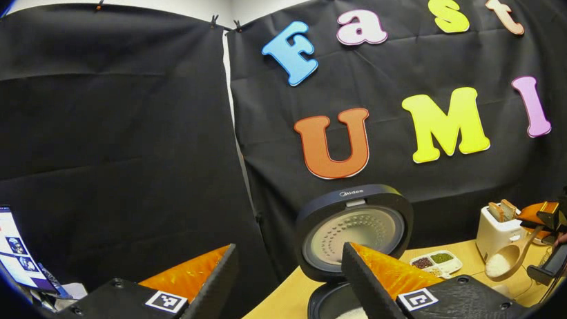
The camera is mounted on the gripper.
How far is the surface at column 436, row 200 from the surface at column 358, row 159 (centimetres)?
around 35.7 cm
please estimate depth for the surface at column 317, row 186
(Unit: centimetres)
around 91.3 cm
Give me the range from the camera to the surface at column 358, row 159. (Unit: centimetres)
around 82.3 cm
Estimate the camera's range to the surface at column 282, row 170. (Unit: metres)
around 0.977 m
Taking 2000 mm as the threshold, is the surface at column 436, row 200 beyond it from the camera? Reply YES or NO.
NO
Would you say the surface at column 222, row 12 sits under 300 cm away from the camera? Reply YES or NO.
YES
